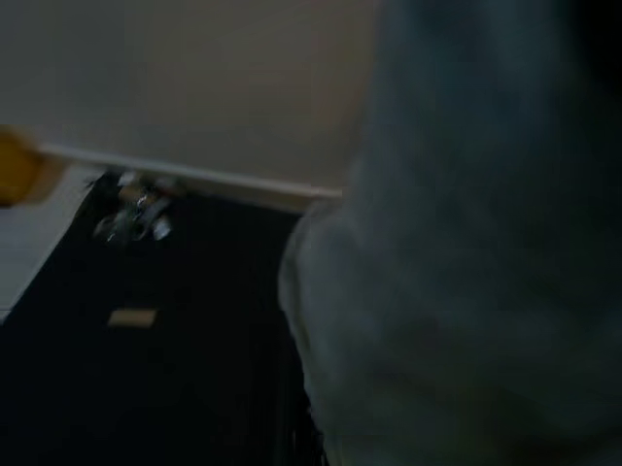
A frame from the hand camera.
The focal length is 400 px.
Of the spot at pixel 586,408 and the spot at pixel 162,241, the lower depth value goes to the spot at pixel 586,408.
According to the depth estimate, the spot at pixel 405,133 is 8.4cm from the camera.
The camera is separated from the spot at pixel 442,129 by 7.8cm.
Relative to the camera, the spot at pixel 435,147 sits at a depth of 8.0cm.
